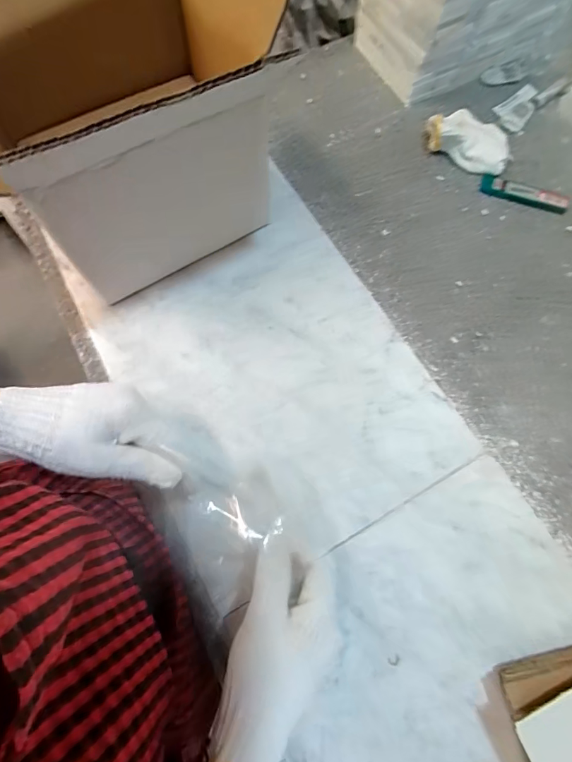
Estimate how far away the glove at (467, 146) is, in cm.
54.3
